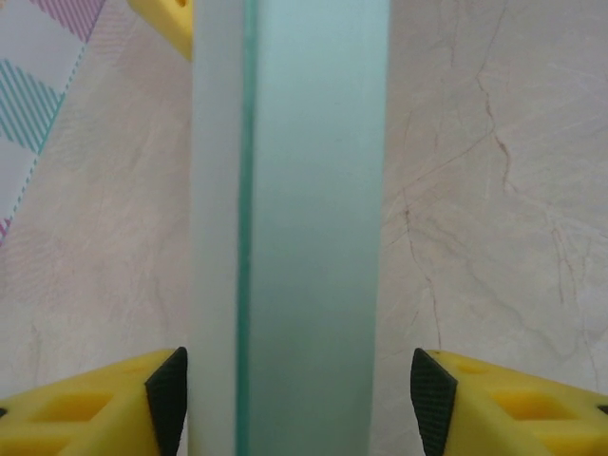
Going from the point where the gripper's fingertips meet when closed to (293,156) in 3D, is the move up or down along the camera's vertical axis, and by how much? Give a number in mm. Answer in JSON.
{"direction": "up", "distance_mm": 50}

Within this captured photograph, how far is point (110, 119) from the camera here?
1.232 feet

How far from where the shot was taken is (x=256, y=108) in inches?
2.89

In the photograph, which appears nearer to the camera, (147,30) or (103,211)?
(103,211)

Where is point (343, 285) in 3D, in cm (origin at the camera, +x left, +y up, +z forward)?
(-0.9, -1.1, 7.6)

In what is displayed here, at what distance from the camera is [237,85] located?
7.5 centimetres

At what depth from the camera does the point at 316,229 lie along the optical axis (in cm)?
7.6

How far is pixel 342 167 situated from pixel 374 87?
1.9 centimetres

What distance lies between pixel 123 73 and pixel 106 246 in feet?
0.685

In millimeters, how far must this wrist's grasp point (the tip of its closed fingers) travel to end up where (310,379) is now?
22

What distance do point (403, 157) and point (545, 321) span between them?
10.2 cm

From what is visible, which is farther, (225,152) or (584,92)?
(584,92)

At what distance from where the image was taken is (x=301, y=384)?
0.232 feet

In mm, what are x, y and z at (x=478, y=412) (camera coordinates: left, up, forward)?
(-30, -31, 62)

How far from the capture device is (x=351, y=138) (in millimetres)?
79

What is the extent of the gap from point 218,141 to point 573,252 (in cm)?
14.9

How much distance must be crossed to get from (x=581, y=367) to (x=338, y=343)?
11.7 cm

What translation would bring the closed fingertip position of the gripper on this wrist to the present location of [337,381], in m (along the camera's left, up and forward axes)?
(-0.007, 0.006, -0.020)

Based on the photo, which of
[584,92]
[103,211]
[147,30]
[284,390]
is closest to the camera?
[284,390]

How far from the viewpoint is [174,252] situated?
0.261 metres

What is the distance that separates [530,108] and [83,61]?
503mm

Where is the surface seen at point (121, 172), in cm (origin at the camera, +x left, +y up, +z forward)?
(15.8, 5.1, 33.0)

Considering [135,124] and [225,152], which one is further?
[135,124]

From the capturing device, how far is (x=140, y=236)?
28.5cm

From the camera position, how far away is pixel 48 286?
1.056 feet

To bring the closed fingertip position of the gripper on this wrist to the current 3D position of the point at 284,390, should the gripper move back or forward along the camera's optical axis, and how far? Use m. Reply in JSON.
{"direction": "back", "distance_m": 0.023}

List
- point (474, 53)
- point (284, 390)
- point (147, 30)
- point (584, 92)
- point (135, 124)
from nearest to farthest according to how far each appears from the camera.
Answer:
1. point (284, 390)
2. point (584, 92)
3. point (474, 53)
4. point (135, 124)
5. point (147, 30)
